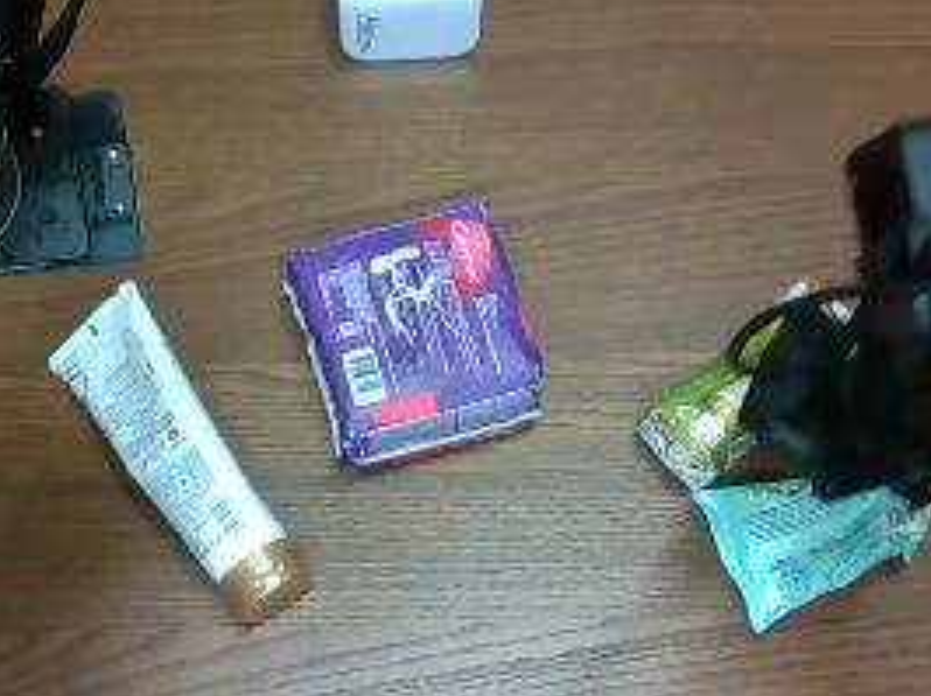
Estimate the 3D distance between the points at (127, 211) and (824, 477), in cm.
37.9
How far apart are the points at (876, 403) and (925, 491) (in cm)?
7.7
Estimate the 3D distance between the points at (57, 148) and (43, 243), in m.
0.035
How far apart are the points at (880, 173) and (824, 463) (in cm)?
14.7
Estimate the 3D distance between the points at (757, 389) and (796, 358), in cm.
2.7
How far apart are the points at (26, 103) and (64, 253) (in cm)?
5.7
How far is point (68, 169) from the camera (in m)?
0.593
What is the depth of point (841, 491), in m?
0.789
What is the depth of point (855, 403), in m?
0.734
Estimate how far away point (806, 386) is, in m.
0.775
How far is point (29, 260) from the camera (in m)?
0.591
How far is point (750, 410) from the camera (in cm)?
77.2
